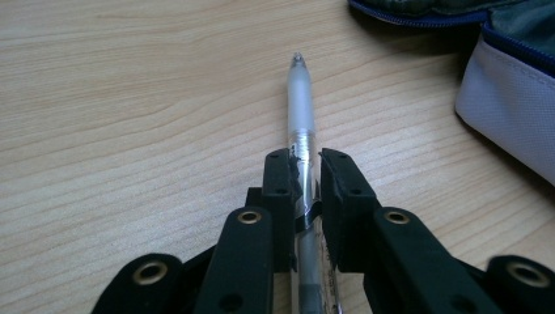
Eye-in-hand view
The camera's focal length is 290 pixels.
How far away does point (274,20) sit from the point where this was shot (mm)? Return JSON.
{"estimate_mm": 192}
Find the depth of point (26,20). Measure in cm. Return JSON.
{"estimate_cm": 18.1}
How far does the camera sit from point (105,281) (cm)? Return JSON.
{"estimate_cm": 9.8}
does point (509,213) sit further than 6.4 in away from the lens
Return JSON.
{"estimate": false}
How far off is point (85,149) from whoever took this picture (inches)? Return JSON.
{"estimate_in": 5.0}
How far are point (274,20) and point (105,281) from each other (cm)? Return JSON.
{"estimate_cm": 17.5}
